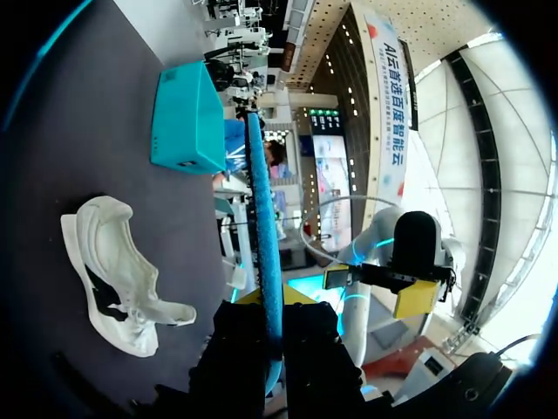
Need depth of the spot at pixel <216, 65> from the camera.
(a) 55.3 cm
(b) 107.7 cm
(b) 107.7 cm
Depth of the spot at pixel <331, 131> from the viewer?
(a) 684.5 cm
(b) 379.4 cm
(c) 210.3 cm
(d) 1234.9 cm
(a) 684.5 cm
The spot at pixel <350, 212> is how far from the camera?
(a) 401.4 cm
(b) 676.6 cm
(b) 676.6 cm
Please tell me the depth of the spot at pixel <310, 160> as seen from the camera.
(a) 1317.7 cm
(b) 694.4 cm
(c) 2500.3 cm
(b) 694.4 cm
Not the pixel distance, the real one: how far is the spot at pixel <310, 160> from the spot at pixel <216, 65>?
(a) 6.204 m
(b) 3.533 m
(a) 6.204 m
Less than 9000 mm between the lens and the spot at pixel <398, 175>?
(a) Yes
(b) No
(a) Yes
